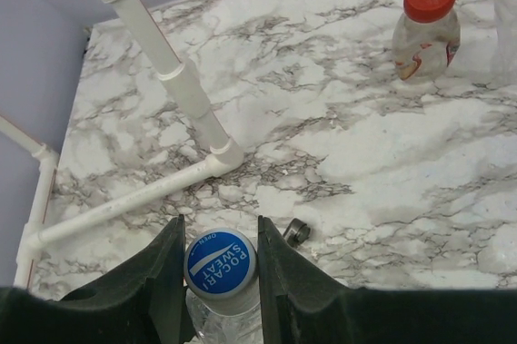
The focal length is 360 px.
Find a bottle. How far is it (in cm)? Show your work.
Pixel: (427, 34)
Edges: (397, 24), (459, 24)
Span in the image = 459 − 397 = 62 px
True span ≈ 5.6 cm
Depth = focal length × true span ÷ span in the image = 360 × 5.6 ÷ 62 = 32.5 cm
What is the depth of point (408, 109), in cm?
41.7
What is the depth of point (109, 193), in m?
0.60
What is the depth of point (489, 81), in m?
0.39
